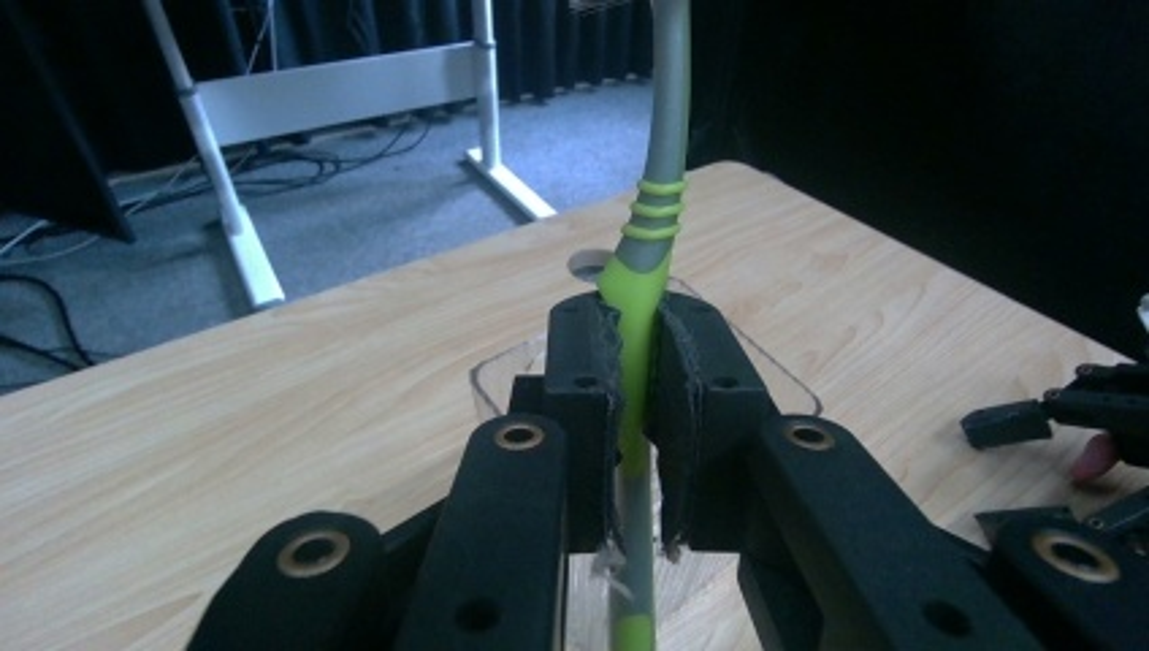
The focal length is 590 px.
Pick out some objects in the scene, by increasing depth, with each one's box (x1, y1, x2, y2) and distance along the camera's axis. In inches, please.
black curtain: [688, 0, 1149, 355], 39.3 in
white metal table frame: [144, 0, 556, 309], 54.5 in
black curtain: [8, 0, 244, 171], 61.6 in
black curtain: [276, 0, 653, 100], 87.5 in

